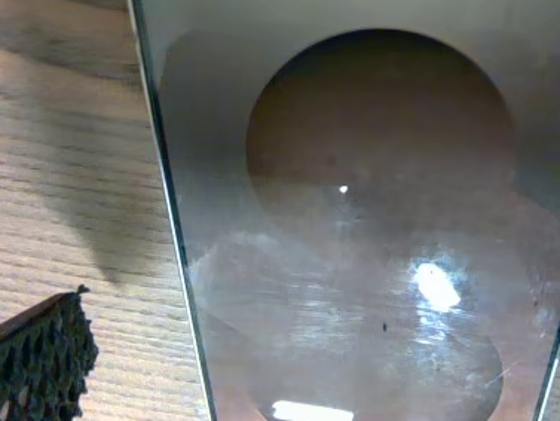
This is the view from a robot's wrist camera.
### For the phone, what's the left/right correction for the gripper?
right 1.0 cm

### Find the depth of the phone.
8.2 cm

